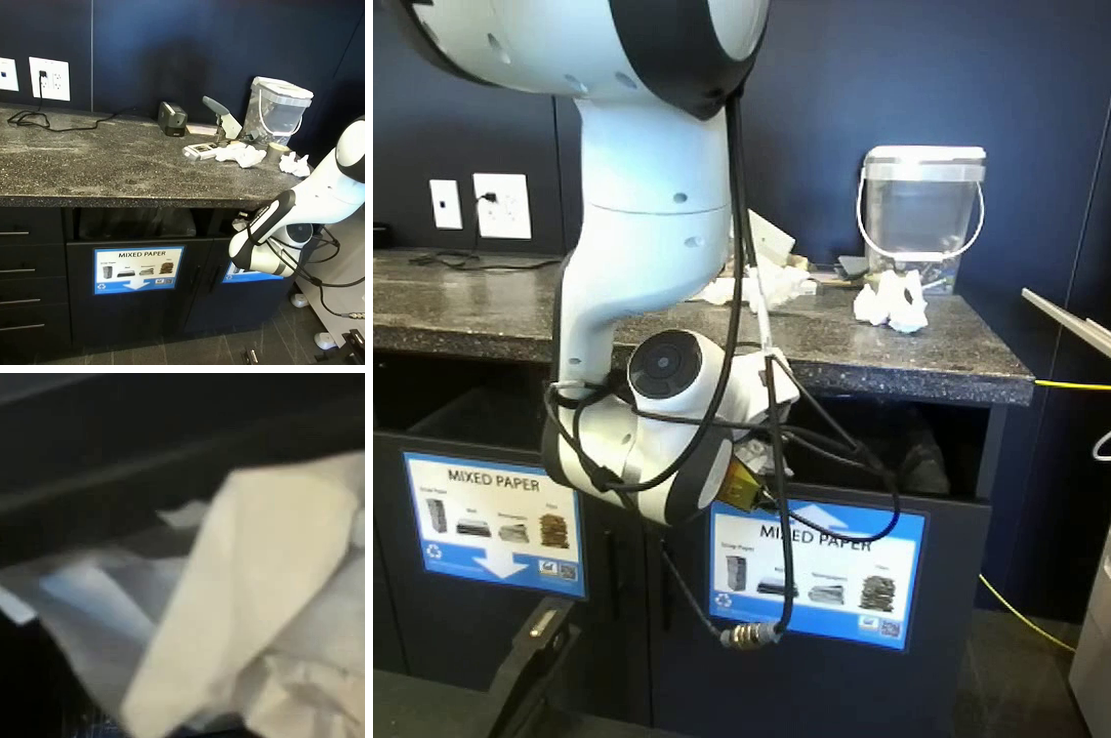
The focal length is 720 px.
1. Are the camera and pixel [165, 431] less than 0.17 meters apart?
yep
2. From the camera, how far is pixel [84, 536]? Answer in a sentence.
It's 0.108 meters away.
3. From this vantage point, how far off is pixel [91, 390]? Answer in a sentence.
That's 0.102 meters.
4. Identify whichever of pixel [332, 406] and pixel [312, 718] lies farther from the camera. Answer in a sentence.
Pixel [312, 718], it's more distant.
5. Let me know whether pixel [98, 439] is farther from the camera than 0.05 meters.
yep
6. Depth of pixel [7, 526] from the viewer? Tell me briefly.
Approximately 0.105 meters.
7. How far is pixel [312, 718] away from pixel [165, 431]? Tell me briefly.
Best guess: 0.052 meters.
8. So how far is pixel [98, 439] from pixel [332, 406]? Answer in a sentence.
My estimate is 0.032 meters.
